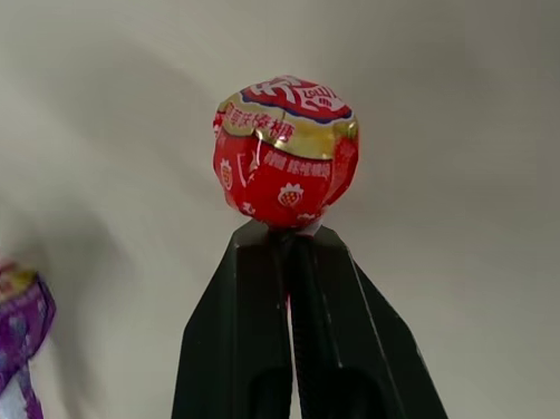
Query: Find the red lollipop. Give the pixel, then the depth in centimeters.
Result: (287, 153), 7.6 centimeters
